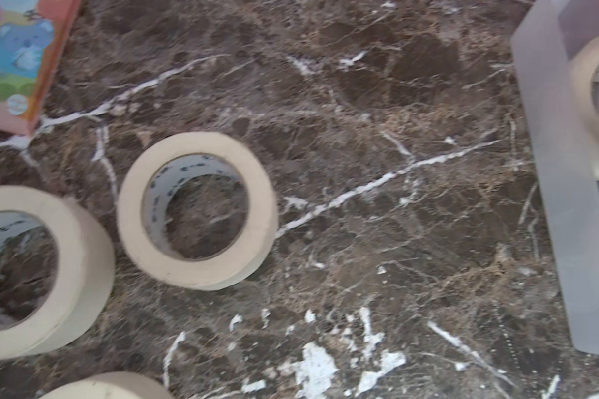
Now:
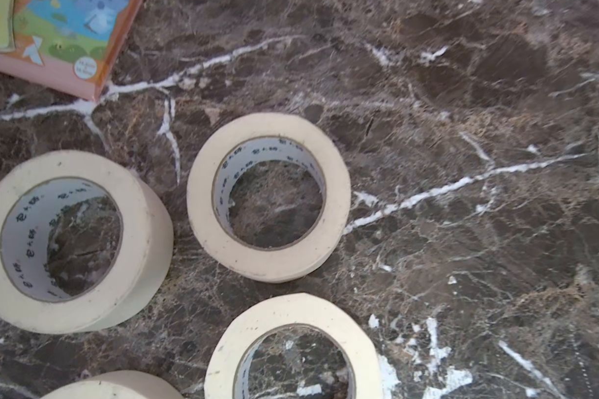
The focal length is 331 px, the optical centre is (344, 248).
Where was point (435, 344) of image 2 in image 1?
[369, 331]
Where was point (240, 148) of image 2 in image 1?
[166, 168]
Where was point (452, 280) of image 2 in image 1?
[381, 270]
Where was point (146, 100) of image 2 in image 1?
[79, 129]
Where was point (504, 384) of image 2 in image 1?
[435, 361]
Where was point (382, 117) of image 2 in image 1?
[307, 124]
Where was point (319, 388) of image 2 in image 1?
[263, 383]
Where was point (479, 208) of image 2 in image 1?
[402, 201]
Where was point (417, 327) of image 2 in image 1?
[351, 318]
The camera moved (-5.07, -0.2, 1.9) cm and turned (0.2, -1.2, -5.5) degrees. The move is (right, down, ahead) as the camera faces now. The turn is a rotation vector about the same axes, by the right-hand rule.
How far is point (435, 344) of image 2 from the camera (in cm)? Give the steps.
In image 1: (369, 331)
Lens distortion: small
Without the rotation = (369, 331) rotated by (-0.2, 1.2, 5.5) degrees = (368, 335)
Disparity in x = 368 − 435 = -67 px
Pixels from centre = 368 − 344 = 24 px
Depth = (focal length × move right − pixels from centre × move ahead) ÷ disparity = (331 × (-5.07) − 24 × 1.9) ÷ (-67) = (-1678.17 − 45.6) ÷ (-67) = -1723.77 ÷ (-67) = 25.7 cm
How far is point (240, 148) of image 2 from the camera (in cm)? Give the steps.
In image 1: (166, 168)
Lens distortion: small, but non-square pixels can throw off triangulation
Estimated depth ≈ 24.0 cm
